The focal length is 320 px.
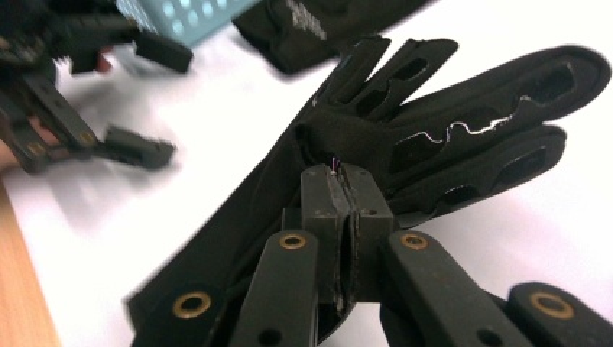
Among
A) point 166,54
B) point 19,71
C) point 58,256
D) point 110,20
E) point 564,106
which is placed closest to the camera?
point 564,106

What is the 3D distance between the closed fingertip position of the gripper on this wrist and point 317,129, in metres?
0.02

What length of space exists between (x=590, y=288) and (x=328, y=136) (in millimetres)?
136

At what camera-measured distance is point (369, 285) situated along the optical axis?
0.07m

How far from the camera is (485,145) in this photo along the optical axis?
3.89 inches

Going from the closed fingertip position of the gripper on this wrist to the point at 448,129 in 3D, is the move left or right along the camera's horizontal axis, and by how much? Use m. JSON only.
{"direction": "right", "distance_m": 0.037}

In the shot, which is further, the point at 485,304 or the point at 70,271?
the point at 70,271

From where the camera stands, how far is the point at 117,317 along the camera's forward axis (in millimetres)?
163

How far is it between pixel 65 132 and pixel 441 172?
0.601 feet

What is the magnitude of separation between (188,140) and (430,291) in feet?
0.66

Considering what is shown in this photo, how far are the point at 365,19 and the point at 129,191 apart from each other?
0.704 ft

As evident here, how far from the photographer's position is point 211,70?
25.5 centimetres

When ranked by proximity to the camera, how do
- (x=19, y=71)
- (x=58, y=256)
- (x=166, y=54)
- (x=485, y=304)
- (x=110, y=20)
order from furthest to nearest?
(x=166, y=54)
(x=110, y=20)
(x=58, y=256)
(x=19, y=71)
(x=485, y=304)

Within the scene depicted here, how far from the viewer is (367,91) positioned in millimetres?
111

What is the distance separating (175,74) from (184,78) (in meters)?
0.01

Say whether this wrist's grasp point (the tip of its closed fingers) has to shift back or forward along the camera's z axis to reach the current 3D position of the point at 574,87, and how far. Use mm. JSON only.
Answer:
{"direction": "back", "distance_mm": 24}

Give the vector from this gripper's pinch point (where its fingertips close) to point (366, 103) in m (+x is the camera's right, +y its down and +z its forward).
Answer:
(0.013, -0.032, 0.001)

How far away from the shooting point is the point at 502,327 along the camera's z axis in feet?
0.15

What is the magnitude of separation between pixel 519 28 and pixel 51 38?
315mm

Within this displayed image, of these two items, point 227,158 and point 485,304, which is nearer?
point 485,304

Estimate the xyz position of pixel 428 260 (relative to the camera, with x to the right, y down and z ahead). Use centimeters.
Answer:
(2.4, 1.7, 6.2)

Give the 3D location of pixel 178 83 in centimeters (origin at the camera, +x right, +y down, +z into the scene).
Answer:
(-10.3, -7.3, 25.3)

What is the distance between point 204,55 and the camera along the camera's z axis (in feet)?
0.88

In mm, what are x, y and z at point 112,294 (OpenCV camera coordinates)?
(-105, 66, 169)

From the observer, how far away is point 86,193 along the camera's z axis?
207mm

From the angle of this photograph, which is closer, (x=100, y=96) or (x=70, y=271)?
(x=70, y=271)

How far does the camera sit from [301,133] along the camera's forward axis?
0.365ft
